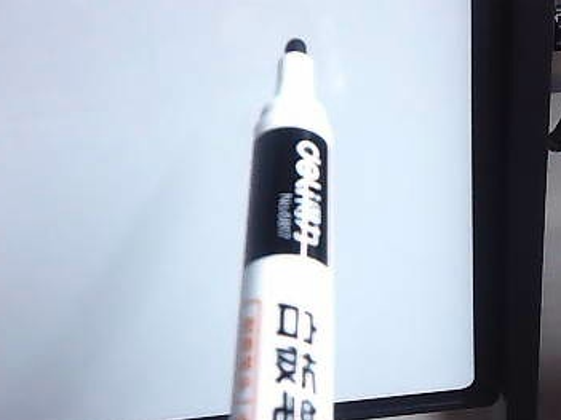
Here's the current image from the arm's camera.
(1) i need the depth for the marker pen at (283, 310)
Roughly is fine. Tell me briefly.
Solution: Maybe 11 centimetres.
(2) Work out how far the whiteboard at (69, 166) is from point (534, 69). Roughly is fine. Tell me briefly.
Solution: That's roughly 24 centimetres.
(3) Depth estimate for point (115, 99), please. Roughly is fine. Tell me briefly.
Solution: 39 centimetres, roughly.
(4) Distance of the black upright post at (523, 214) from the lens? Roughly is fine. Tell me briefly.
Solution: I'd estimate 39 centimetres.
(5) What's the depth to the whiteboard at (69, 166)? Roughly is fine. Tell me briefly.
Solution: The depth is 40 centimetres.
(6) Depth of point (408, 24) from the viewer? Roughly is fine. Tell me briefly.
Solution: Around 37 centimetres.
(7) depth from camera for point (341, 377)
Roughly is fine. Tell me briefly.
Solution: 46 centimetres, roughly.
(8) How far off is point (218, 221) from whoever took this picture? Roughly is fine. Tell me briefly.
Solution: It's about 41 centimetres away.
